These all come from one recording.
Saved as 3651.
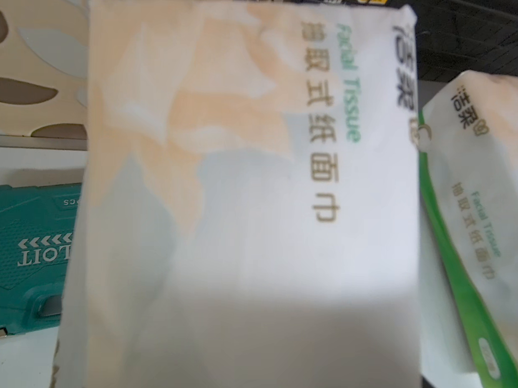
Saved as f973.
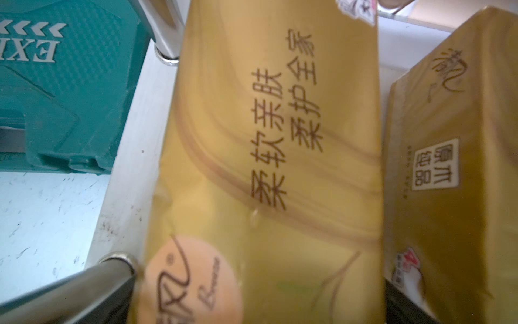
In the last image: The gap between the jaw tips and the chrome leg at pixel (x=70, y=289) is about 8.3 cm.
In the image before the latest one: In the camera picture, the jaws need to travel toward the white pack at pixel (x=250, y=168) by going up.
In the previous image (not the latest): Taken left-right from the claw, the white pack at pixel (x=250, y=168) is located 0.2 cm to the left.
